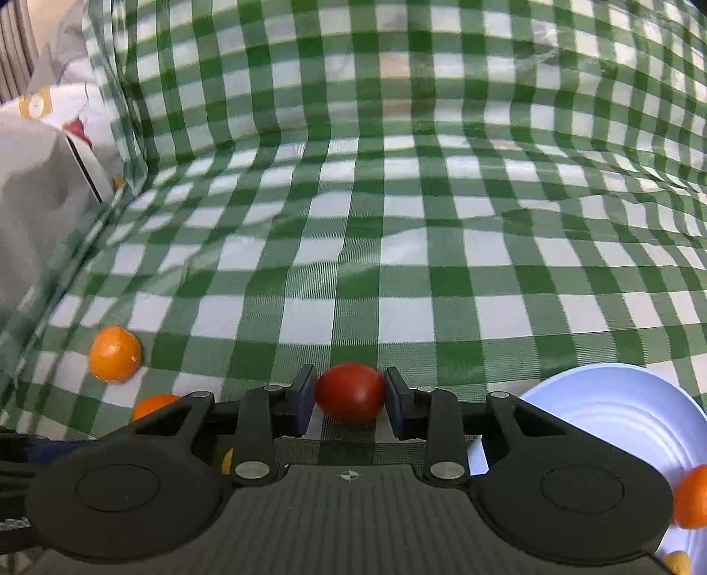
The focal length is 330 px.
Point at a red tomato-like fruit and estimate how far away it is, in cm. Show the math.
Position in the image: (349, 392)
Edges: (350, 363), (350, 424)
Apparent span = 424 - 363 = 61 px
Physical span ≈ 2.6 cm
Depth = focal length · physical span / apparent span = 330 · 2.6 / 61 = 14.1 cm
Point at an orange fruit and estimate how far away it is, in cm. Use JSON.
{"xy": [114, 356], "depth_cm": 16.9}
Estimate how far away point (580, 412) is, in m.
0.137
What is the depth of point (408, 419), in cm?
9.2
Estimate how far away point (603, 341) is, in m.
0.169
